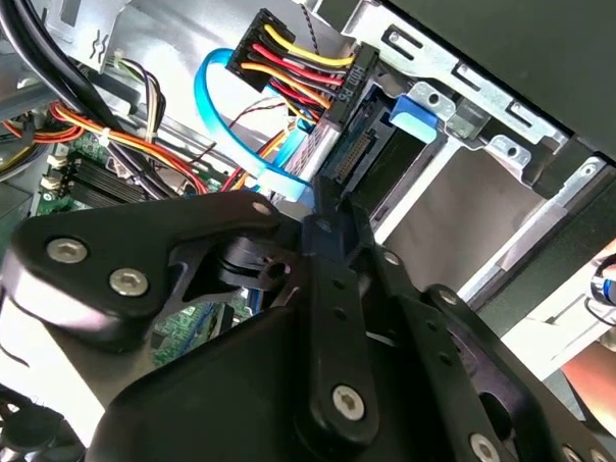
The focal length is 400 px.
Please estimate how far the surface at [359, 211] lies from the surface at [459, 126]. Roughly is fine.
0.05 m

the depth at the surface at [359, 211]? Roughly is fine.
0.14 m

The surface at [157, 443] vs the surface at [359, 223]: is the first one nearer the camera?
yes

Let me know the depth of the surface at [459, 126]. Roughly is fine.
0.14 m

